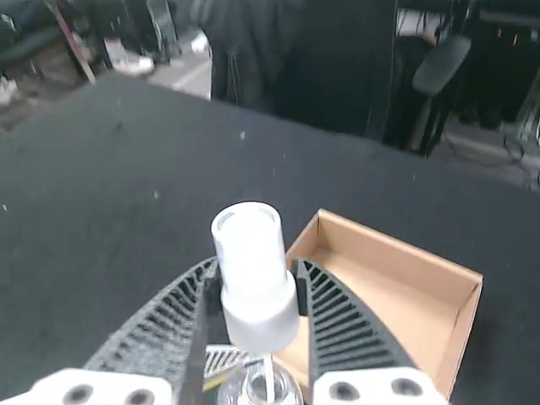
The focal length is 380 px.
| greater camera distance (point column 105, row 201, point column 314, row 361) | point column 105, row 201 |
| distance from camera to point column 149, row 126 (centimeters) | 54.5 |
| distance point column 105, row 201 to point column 445, row 377 (centimeters) | 39.3 |
| camera depth of point column 191, row 68 (centimeters) | 186.5 |
| range to point column 48, row 89 (centimeters) | 175.3 |
| point column 445, row 377 z distance from camera (centimeters) | 28.1 |
